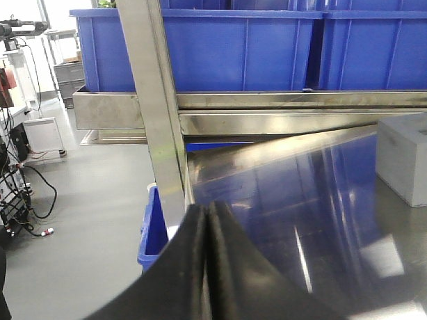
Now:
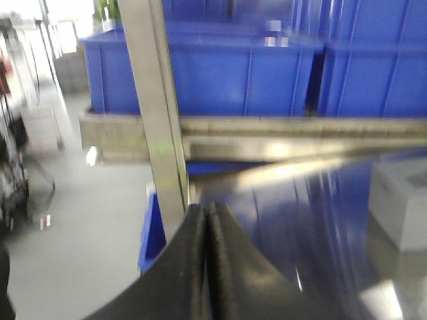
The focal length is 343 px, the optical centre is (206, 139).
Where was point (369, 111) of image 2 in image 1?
[372, 83]
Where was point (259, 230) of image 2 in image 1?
[261, 194]
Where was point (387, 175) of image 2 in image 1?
[394, 127]
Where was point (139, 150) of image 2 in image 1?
[135, 128]
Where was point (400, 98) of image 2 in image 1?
[403, 68]
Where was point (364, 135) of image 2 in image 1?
[368, 107]
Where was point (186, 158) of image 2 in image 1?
[184, 136]
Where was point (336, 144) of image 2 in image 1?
[340, 117]
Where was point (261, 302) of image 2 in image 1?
on the gripper
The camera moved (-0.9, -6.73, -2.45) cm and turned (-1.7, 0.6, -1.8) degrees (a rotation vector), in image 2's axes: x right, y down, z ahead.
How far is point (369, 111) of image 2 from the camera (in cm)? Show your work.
Match in image 1: (372, 83)
Lens distortion: small
With the camera's turn undone = (372, 83) rotated by (1.7, -0.6, 1.8) degrees = (370, 78)
Disparity in y = 78 - 111 = -33 px
Pixels from centre = 78 - 139 = -61 px
Depth = (focal length * move down - pixels from centre * move ahead) / disparity = (343 * (-6.73) - (-61) * (-2.45)) / (-33) = (-2308.39 - 149.45) / (-33) = -2457.84 / (-33) = 74.5 cm
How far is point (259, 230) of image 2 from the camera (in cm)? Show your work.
Match in image 1: (261, 194)
Lens distortion: small
With the camera's turn undone = (261, 194) rotated by (1.7, -0.6, 1.8) degrees = (256, 185)
Disparity in y = 185 - 230 = -45 px
Pixels from centre = 185 - 139 = 46 px
Depth = (focal length * move down - pixels from centre * move ahead) / disparity = (343 * (-6.73) - 46 * (-2.45)) / (-45) = (-2308.39 - (-112.7)) / (-45) = -2195.69 / (-45) = 48.8 cm
